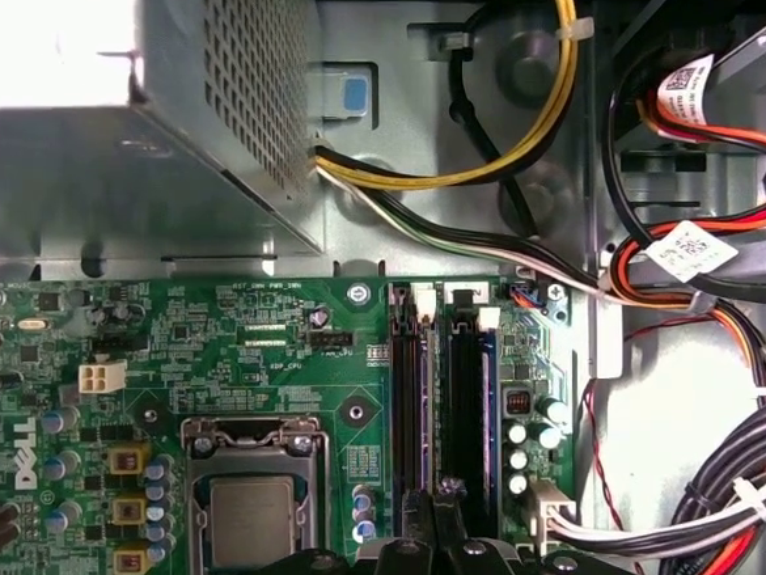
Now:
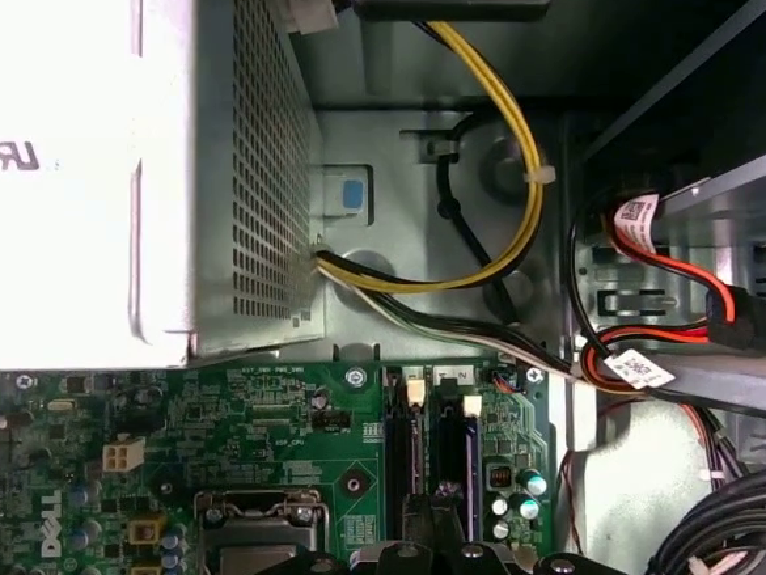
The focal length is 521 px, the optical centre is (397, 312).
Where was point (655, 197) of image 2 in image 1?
[709, 59]
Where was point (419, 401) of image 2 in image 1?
[430, 314]
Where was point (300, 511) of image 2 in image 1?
[298, 440]
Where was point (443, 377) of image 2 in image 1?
[456, 290]
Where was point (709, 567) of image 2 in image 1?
[756, 489]
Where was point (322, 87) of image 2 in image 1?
out of view
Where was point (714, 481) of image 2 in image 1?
[760, 398]
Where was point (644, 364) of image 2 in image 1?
[701, 239]
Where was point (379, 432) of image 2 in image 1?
[384, 355]
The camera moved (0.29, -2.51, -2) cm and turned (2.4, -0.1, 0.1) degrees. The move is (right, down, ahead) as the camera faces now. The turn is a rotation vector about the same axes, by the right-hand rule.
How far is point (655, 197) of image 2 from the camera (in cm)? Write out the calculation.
Same point in image 1: (709, 59)
Lens distortion: small
Corrected for the turn = (709, 59) rotated by (-2.4, 0.1, -0.1) degrees = (704, 85)
Disparity in y = 85 - 197 = -112 px
Pixels from centre = 85 - 312 = -227 px
Depth = (focal length · move down - pixels from centre · move ahead) / disparity = (521 · (-2.51) - (-227) · (-2)) / (-112) = (-1307.71 - 454) / (-112) = -1761.71 / (-112) = 15.7 cm
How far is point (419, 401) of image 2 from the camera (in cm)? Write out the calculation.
Same point in image 1: (430, 314)
Lens distortion: small
Corrected for the turn = (430, 314) rotated by (-2.4, 0.1, -0.1) degrees = (431, 336)
Disparity in y = 336 - 401 = -65 px
Pixels from centre = 336 - 312 = 24 px
Depth = (focal length · move down - pixels from centre · move ahead) / disparity = (521 · (-2.51) - 24 · (-2)) / (-65) = (-1307.71 - (-48)) / (-65) = -1259.71 / (-65) = 19.4 cm
